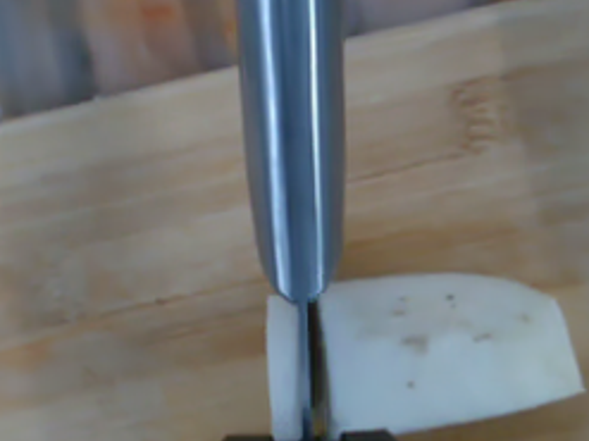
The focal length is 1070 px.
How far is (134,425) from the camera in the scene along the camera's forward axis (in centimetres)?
30.1

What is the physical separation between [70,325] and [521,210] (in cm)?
12.7

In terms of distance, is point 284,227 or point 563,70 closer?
point 284,227

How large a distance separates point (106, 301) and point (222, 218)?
0.04 m

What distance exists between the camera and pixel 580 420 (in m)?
0.29

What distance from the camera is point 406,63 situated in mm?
290

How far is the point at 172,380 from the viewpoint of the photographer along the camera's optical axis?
299 mm

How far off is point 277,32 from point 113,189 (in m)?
0.15

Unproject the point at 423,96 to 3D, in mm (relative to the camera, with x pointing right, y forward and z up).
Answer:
(35, 290, 34)

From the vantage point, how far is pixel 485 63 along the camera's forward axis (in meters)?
0.29

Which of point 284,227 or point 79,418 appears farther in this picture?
point 79,418

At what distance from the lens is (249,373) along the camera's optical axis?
0.977 feet

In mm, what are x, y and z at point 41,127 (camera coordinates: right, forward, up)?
(-70, 298, 26)

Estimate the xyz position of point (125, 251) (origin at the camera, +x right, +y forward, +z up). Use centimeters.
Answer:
(-4.7, 29.8, -0.8)

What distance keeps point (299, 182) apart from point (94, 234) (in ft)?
0.48

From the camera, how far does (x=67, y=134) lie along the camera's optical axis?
0.30 meters

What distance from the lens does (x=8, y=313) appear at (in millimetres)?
302

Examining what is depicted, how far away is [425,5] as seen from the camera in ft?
1.00

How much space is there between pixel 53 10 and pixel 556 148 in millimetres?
149

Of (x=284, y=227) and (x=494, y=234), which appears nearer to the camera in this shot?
(x=284, y=227)

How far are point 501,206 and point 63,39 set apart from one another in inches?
5.31
